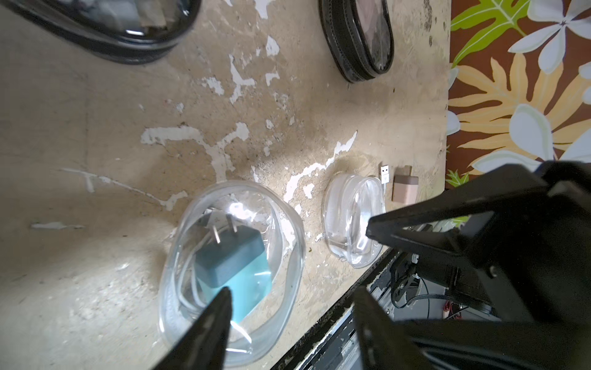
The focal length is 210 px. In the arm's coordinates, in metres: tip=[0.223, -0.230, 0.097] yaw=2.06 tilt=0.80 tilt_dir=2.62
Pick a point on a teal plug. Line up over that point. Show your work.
Teal plug: pixel (229, 256)
Going straight down, the gripper lands at: (244, 263)
Gap right in the picture ~ -0.009 m
Gap up in the picture ~ 0.007 m
Picture right, in the arm's axes = (cos(yaw), sin(yaw)) = (cos(2.06), sin(2.06)) = (-0.470, 0.883)
Picture up, in the arm's axes = (-sin(yaw), cos(yaw)) = (-0.883, -0.470)
Move = gap right * picture right + gap up * picture up = -0.009 * (-0.470, 0.883) + 0.007 * (-0.883, -0.470) = (-0.002, -0.011) m
New position = tip + move = (0.223, -0.230) + (-0.002, -0.011) = (0.221, -0.241) m
Length of the move = sqrt((-0.002)**2 + (-0.011)**2) = 0.011 m
Lined up before the move (within 0.02 m)? 0.011 < 0.02, so yes
